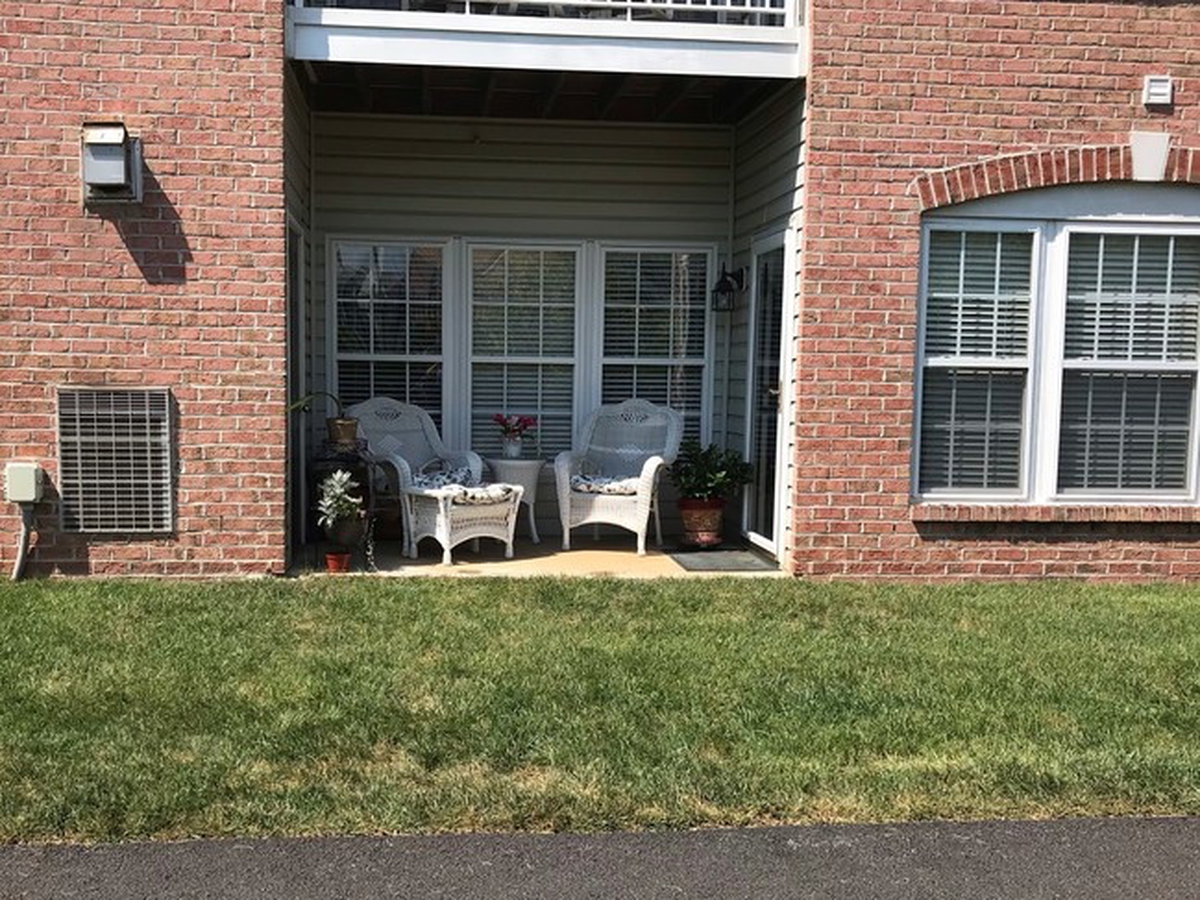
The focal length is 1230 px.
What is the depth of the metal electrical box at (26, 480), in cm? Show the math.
Opposite edges: (23, 461), (23, 503)
Physical size ≈ 23.1 cm
Apparent size = 503 - 461 = 42 px
Depth = focal length × physical size / apparent size = 1230 × 23.1 / 42 = 676.5 cm
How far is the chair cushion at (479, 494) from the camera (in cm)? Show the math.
Opposite edges: (450, 496), (515, 492)
Physical size ≈ 40.8 cm
Apparent size = √((515 - 450)² + (496 - 492)²) = 65 px
Depth = focal length × physical size / apparent size = 1230 × 40.8 / 65 = 772.1 cm
